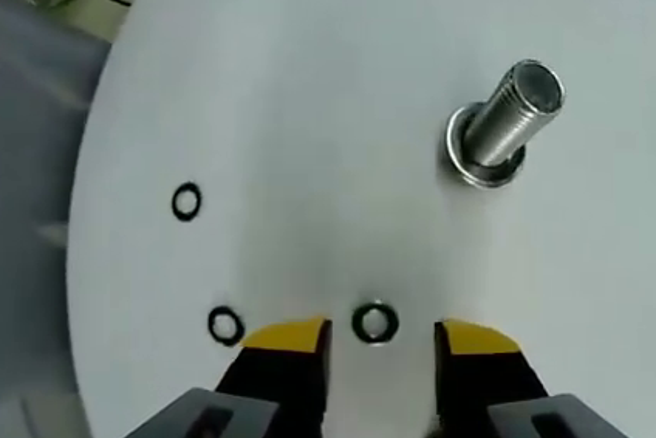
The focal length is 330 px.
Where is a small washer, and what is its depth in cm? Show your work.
Position in the image: (369, 308)
Edge pixels: (351, 323), (398, 323)
Span in pixels = 398 - 351 = 47 px
True span ~ 1.9 cm
Distance = focal length * true span / span in pixels = 330 * 1.9 / 47 = 13.3 cm
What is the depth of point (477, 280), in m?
0.13
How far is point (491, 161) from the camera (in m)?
0.12
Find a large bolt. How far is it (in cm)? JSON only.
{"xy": [489, 133], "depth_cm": 10.3}
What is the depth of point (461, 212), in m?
0.14
